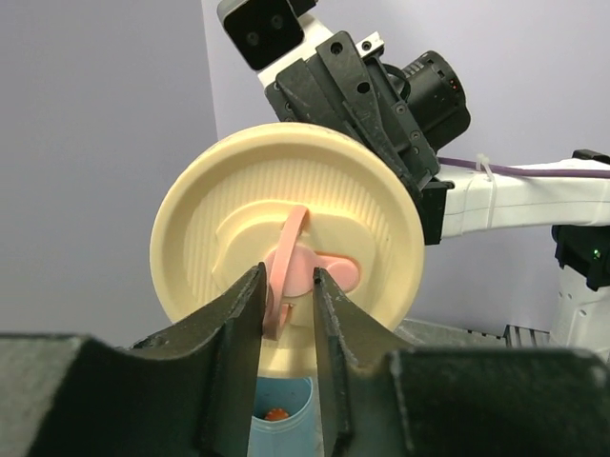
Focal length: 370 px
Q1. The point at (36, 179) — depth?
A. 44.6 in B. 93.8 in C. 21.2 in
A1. C.

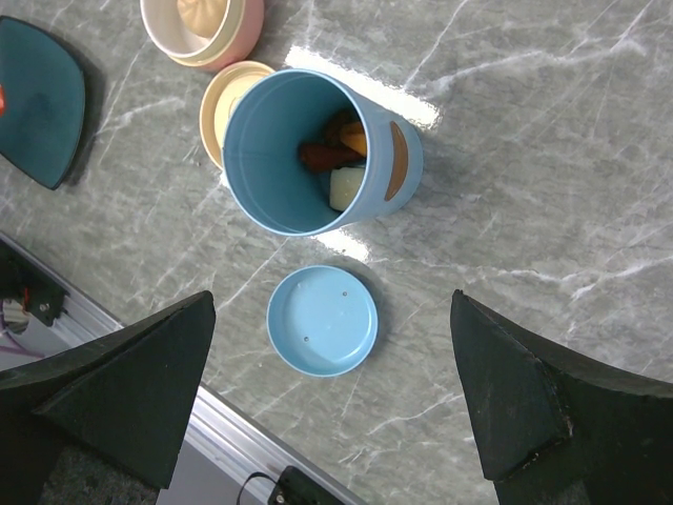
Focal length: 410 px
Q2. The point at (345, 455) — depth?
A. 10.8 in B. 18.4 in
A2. B.

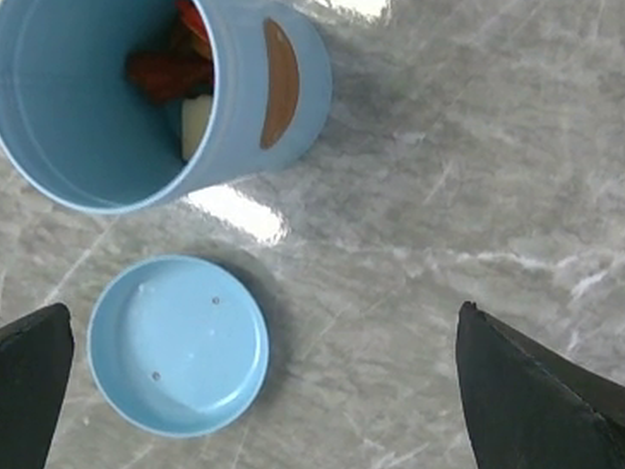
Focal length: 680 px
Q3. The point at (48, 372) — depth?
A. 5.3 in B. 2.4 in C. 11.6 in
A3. A.

